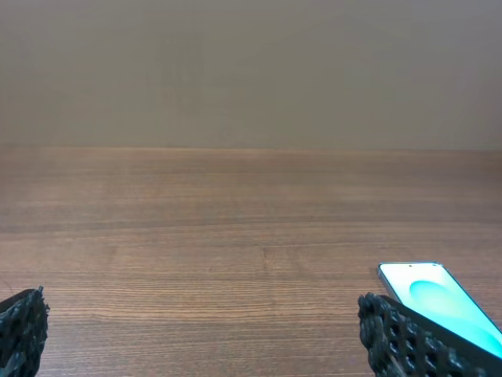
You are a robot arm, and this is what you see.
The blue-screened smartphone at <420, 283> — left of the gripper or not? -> no
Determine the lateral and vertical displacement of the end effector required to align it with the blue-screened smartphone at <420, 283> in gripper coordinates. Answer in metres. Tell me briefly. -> Shift 0.208 m right and 0.157 m down.
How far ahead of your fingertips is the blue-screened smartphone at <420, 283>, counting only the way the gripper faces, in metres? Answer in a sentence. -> Depth-wise, along the approach, the blue-screened smartphone at <420, 283> lies in front of the fingers by 0.188 m.
